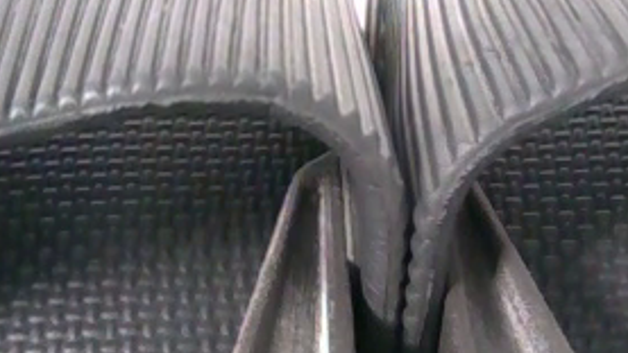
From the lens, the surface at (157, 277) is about 15 cm away.
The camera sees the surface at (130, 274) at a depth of 15 cm.
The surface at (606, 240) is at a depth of 15 cm.
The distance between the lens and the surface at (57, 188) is 16 cm.
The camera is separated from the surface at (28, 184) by 16 cm.
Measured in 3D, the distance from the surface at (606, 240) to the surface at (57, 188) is 12 cm.
